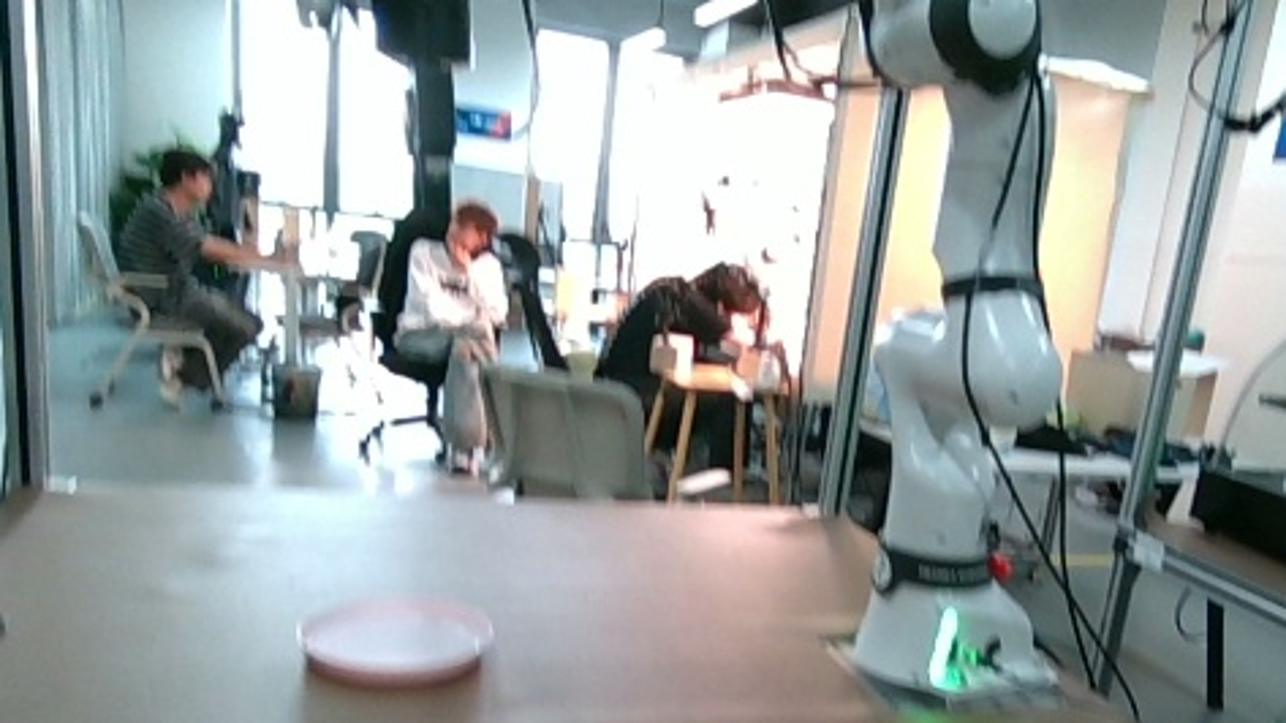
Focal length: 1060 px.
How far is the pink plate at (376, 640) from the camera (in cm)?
98.2
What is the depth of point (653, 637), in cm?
119.3
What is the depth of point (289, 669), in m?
0.981
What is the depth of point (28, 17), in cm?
126.0
